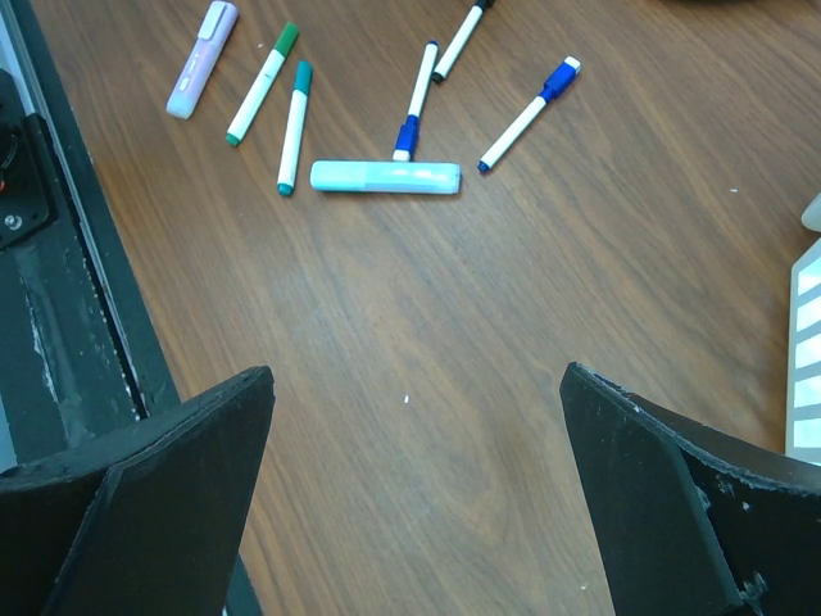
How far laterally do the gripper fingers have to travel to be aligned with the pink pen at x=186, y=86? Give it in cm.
21.1 cm to the left
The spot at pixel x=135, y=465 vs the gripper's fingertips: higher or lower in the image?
lower
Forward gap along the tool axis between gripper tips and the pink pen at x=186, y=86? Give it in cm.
~36.6 cm
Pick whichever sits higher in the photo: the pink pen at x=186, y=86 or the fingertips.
the pink pen at x=186, y=86
